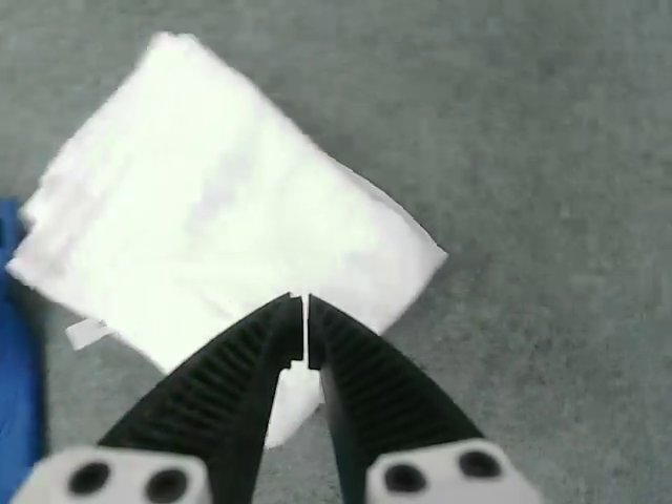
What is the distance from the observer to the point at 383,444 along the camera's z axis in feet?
0.278

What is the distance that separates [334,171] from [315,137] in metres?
0.030

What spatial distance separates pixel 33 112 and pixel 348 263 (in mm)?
184

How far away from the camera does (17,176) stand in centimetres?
25.4

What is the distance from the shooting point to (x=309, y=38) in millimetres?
252

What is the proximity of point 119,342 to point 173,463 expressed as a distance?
20.7 cm

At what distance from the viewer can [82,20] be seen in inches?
9.80

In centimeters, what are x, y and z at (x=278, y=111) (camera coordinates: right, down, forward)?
(-2.6, -6.6, 23.7)

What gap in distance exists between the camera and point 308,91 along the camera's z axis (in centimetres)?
25.3

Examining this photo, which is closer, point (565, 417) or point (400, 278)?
point (400, 278)

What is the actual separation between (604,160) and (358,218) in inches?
5.54

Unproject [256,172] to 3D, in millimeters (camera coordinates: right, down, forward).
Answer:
(-37, -37, 241)

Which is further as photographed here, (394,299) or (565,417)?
(565,417)

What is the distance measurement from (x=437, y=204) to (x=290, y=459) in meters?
0.164

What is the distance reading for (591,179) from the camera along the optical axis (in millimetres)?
261

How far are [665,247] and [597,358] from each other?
0.236 ft

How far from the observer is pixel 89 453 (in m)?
0.076

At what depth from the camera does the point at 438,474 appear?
0.074 metres

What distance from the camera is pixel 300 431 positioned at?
0.267 metres

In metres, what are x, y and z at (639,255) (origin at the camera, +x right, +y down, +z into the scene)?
(0.171, 0.006, 0.264)
